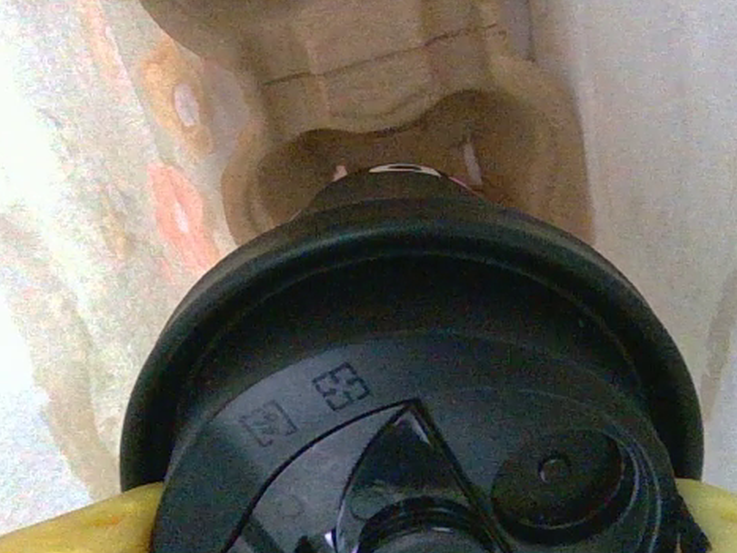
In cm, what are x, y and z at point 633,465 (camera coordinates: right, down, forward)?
(3.3, 2.3, 7.4)

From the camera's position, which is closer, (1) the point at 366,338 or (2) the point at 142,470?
(1) the point at 366,338

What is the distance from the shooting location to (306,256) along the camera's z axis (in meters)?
0.078

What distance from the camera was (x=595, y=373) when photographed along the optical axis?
0.070 metres

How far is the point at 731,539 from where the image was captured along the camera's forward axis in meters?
0.068

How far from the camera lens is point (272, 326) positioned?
7.7 centimetres

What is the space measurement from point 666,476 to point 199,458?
0.185 ft

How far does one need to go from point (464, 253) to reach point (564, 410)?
0.023m

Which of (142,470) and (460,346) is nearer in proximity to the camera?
(460,346)

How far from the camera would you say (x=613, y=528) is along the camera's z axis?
75mm

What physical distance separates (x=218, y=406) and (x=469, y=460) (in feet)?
0.095

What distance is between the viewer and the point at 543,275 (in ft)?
0.262

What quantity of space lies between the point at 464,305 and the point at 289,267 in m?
0.022

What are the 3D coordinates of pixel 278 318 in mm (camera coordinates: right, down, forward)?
(-11, 5, 77)

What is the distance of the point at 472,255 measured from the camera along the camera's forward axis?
0.079 metres

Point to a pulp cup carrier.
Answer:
(368, 78)

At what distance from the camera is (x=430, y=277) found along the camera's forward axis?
7.7 cm

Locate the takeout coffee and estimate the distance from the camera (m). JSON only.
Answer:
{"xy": [414, 455], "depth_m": 0.070}
